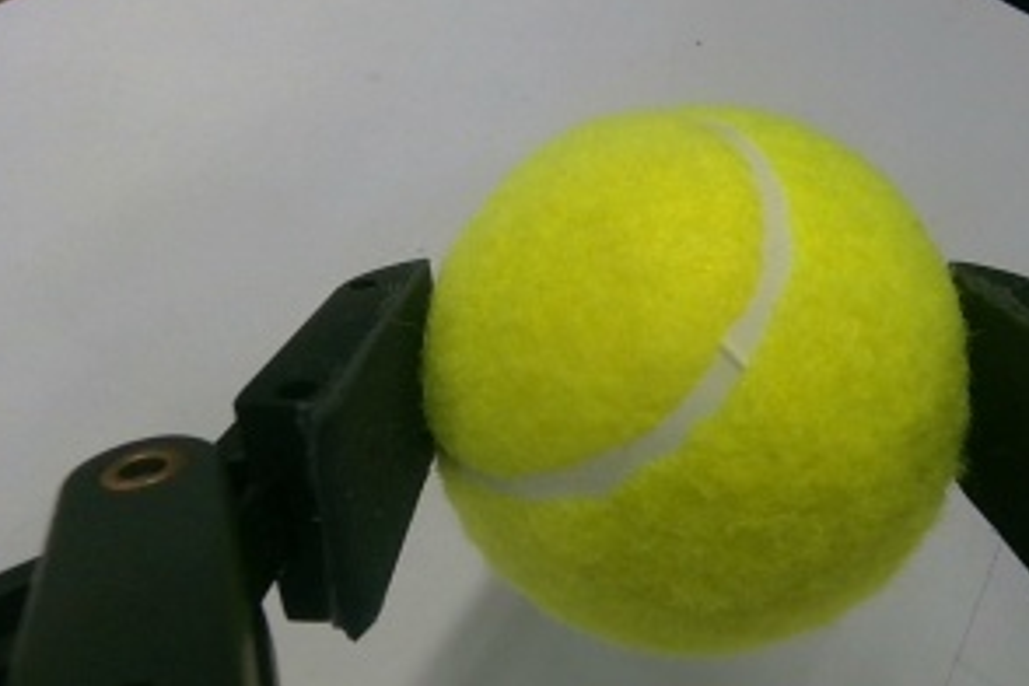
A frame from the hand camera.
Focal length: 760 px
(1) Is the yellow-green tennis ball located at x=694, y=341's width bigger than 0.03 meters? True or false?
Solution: True.
